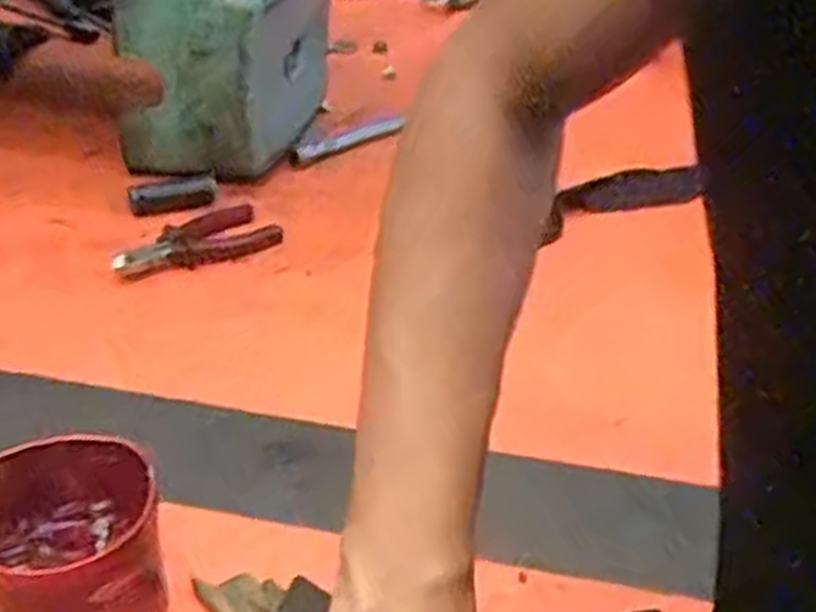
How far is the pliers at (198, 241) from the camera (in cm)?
84.6
